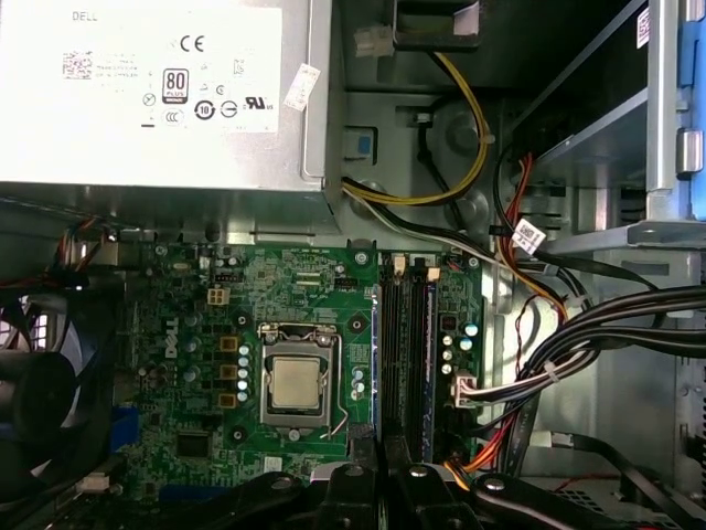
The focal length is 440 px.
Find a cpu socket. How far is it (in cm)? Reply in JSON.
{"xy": [298, 361], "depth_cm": 27.8}
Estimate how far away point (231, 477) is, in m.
0.282
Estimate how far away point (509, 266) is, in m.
0.261
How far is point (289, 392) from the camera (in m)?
0.278
